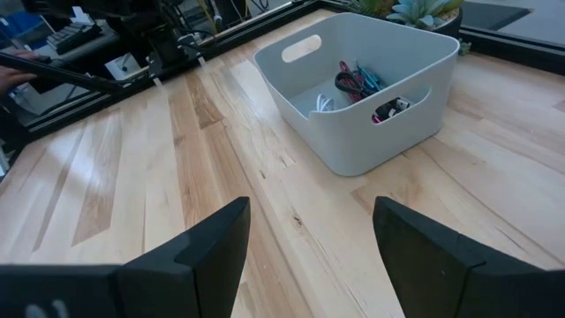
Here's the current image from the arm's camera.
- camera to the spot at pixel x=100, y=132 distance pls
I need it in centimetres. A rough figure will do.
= 54
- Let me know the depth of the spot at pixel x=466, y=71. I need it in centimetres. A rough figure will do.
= 34
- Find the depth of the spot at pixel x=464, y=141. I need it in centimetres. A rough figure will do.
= 26
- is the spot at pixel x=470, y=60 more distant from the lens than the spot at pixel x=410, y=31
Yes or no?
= yes
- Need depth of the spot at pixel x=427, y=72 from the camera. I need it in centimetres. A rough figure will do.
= 22
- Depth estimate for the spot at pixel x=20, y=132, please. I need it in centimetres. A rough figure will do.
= 59
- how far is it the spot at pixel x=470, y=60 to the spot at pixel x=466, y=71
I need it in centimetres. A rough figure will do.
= 3
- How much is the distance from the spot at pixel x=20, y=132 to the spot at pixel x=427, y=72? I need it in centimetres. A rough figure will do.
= 77
